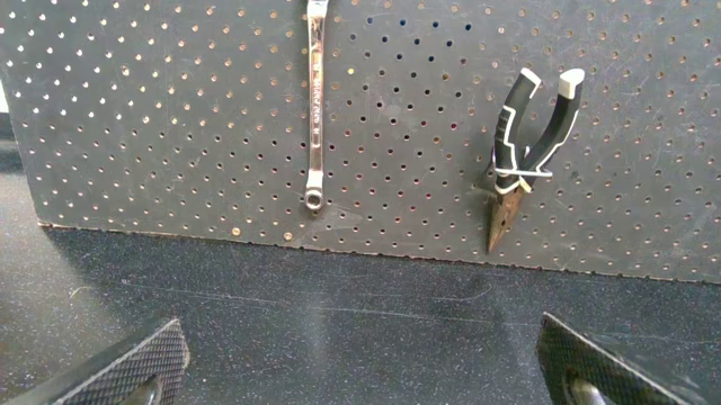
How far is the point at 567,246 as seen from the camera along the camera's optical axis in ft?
1.132

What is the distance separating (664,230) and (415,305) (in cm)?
24.2

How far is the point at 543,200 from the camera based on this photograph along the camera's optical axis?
33.1cm

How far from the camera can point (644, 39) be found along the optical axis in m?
0.280

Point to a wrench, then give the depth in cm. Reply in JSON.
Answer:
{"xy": [317, 101], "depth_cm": 29.8}

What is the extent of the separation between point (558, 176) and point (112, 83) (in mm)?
401

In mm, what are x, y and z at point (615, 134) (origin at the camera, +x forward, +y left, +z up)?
(306, -222, 58)

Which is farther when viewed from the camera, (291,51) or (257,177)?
(257,177)

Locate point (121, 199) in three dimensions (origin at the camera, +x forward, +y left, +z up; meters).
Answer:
(0.357, 0.228, 0.004)

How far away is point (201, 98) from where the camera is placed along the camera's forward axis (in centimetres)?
31.7

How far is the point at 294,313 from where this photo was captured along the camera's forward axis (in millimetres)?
293

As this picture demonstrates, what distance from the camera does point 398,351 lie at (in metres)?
0.267

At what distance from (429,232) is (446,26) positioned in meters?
0.178

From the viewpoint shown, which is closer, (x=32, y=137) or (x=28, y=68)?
(x=28, y=68)

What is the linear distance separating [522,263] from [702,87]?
200mm

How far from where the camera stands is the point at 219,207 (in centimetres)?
35.3

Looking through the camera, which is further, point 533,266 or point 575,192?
point 533,266

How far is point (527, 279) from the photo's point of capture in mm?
341
